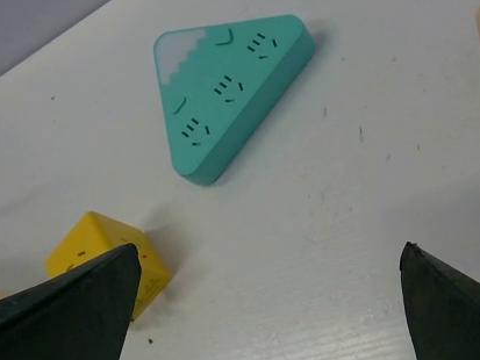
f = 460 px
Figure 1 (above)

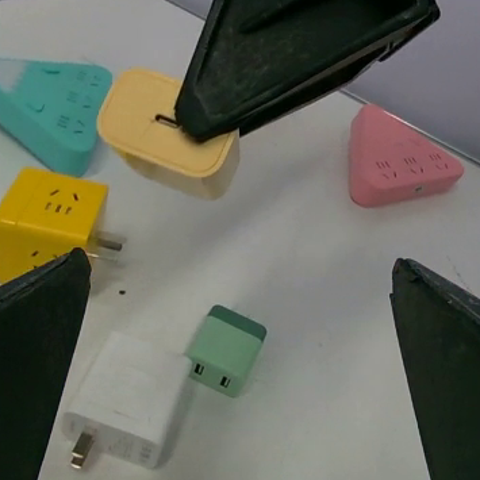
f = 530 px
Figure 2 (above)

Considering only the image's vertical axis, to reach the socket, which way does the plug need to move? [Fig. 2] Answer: up
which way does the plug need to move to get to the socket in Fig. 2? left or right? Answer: right
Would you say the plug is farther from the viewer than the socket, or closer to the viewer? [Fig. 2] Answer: closer
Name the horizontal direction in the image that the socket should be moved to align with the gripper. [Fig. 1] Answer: right
